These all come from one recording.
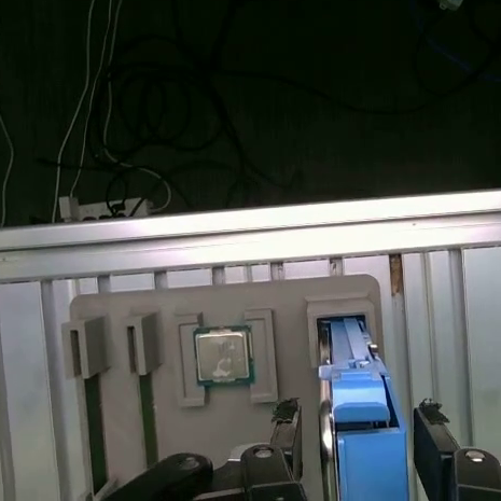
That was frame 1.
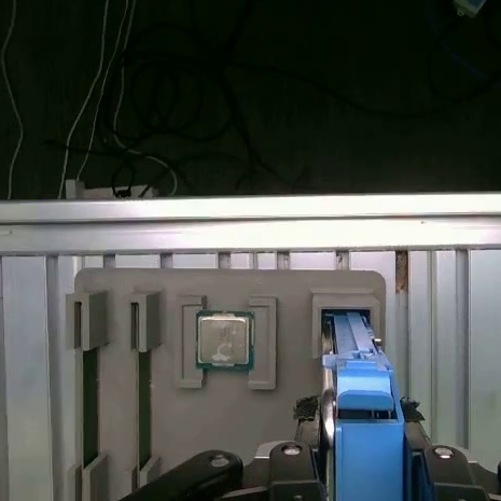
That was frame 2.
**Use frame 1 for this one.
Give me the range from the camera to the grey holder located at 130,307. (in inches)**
10.9

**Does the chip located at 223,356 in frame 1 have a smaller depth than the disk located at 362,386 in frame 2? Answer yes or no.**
No

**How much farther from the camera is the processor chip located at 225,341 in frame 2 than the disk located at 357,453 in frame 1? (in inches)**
5.5

